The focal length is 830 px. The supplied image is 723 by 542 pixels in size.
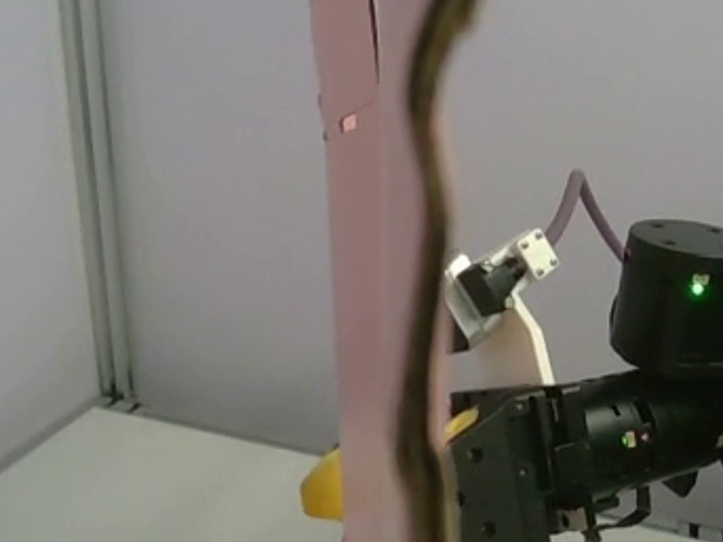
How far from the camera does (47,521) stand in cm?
72.1

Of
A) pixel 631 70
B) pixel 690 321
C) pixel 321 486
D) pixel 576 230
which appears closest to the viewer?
pixel 321 486

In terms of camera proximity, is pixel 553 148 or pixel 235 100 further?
pixel 235 100

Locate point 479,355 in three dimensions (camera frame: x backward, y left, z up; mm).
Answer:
(-426, -62, -44)

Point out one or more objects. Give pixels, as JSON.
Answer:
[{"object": "sheet", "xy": [367, 334]}]

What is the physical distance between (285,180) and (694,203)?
37.3cm

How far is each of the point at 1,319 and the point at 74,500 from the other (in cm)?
19.0

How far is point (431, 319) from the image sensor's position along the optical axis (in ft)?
0.214

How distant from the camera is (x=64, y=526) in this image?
715 millimetres

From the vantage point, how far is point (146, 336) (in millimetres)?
931

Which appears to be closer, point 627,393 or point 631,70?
point 627,393

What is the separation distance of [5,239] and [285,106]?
11.42 inches

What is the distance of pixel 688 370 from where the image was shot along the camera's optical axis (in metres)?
0.343

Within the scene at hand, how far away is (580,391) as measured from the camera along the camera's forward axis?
0.357 metres

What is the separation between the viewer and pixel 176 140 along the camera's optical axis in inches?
32.84

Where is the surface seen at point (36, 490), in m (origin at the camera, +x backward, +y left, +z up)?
(-0.765, 0.298, -0.202)

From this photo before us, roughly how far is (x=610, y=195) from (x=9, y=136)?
21.40 inches

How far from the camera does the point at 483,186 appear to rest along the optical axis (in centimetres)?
75.2
